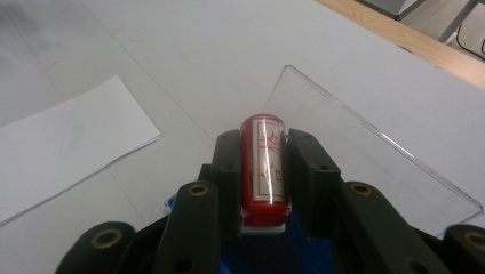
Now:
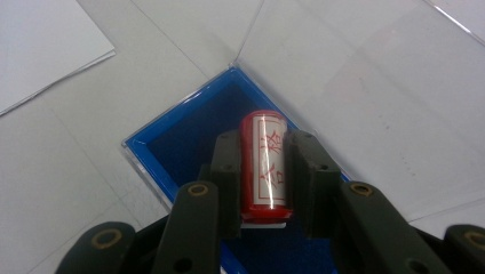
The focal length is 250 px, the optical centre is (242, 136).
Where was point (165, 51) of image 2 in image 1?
[196, 135]
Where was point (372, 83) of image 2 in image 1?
[352, 158]
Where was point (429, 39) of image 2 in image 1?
[395, 123]
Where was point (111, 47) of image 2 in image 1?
[157, 133]
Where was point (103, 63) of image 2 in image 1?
[152, 144]
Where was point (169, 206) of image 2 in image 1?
hidden
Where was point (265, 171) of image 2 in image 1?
moved
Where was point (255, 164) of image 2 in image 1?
moved
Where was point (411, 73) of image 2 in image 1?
[382, 149]
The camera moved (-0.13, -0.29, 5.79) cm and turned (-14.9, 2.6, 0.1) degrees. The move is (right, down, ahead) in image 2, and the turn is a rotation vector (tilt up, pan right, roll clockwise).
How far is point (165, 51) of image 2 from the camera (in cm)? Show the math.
In image 1: (196, 135)
Lens distortion: small
Corrected for the turn = (196, 135) rotated by (14.9, -2.6, -0.1) degrees = (182, 68)
Disparity in x = 182 − 165 = 17 px
Pixels from centre = 182 − 242 = -60 px
Depth = (focal length × move right − pixels from centre × move ahead) ÷ disparity = (250 × (-0.13) − (-60) × 5.79) ÷ 17 = (-32.5 − (-347.4)) ÷ 17 = 314.9 ÷ 17 = 18.5 cm
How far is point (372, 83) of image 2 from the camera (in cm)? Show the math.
In image 1: (352, 158)
Lens distortion: small
Corrected for the turn = (352, 158) rotated by (14.9, -2.6, -0.1) degrees = (340, 93)
Disparity in x = 340 − 372 = -32 px
Pixels from centre = 340 − 242 = 98 px
Depth = (focal length × move right − pixels from centre × move ahead) ÷ disparity = (250 × (-0.13) − 98 × 5.79) ÷ (-32) = (-32.5 − 567.42) ÷ (-32) = -599.92 ÷ (-32) = 18.7 cm
